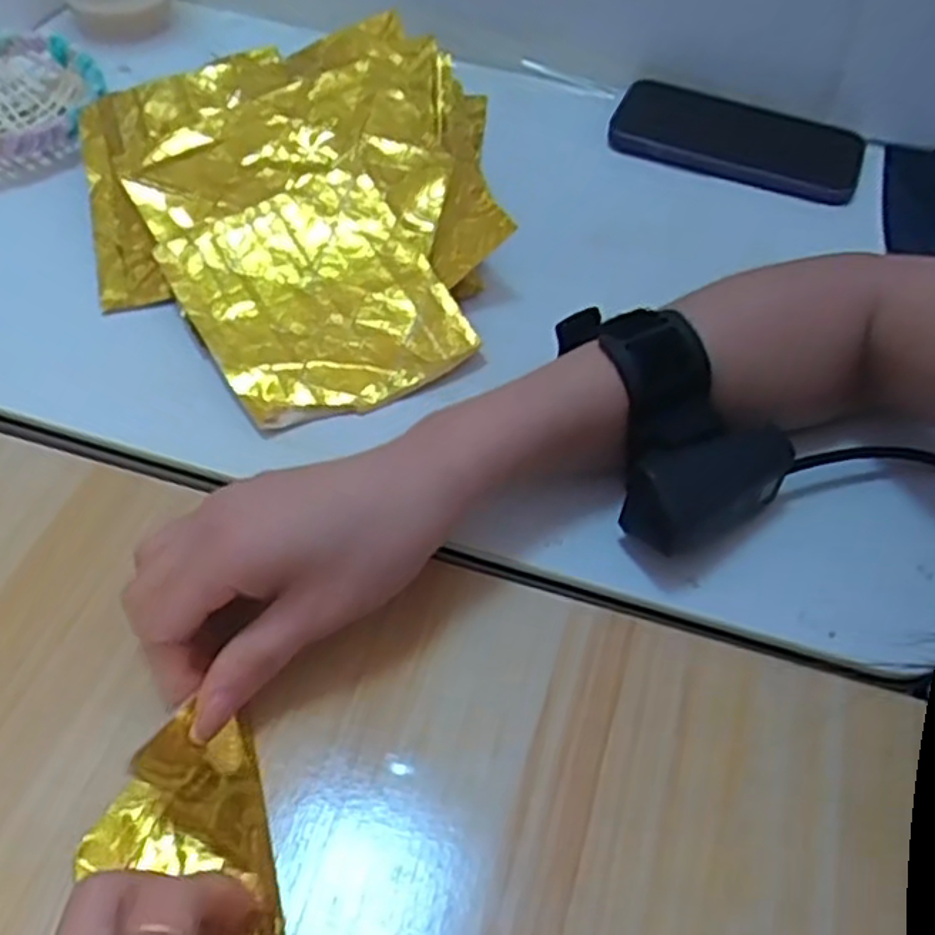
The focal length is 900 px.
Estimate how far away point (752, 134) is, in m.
0.550
